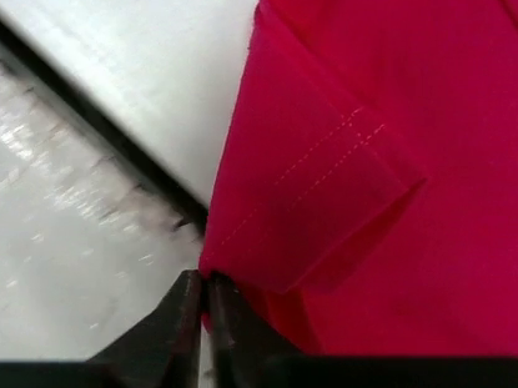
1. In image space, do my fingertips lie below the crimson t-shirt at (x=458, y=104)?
yes
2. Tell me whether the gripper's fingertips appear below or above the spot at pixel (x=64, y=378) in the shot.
above
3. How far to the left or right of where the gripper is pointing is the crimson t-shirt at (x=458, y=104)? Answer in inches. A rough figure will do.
right 3
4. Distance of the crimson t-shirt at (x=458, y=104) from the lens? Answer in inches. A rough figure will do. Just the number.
5
